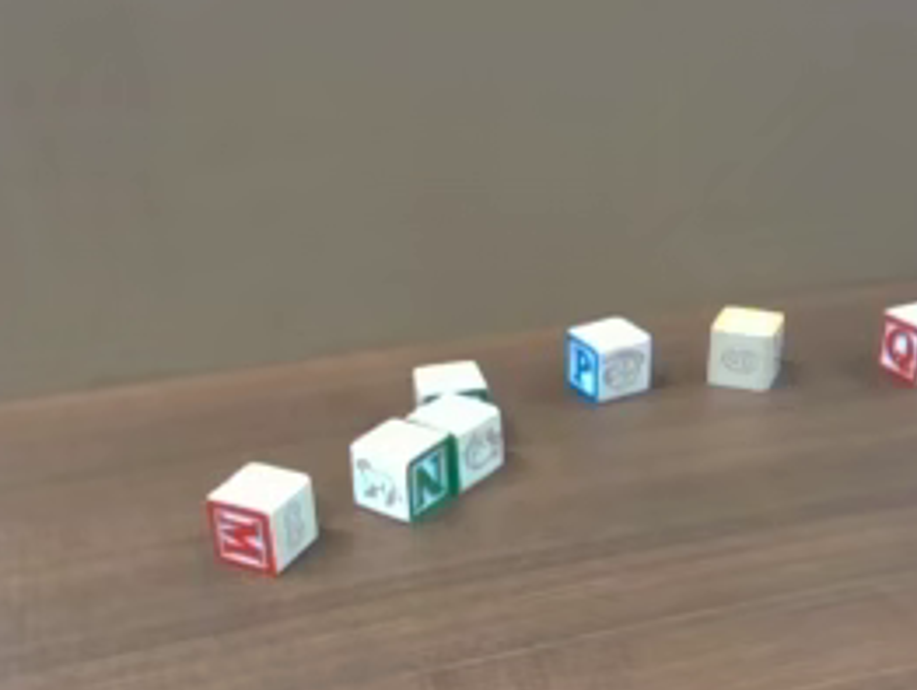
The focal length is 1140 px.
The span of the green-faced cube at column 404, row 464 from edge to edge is 1.6 inches.
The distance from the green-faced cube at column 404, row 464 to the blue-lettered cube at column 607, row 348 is 5.5 inches.
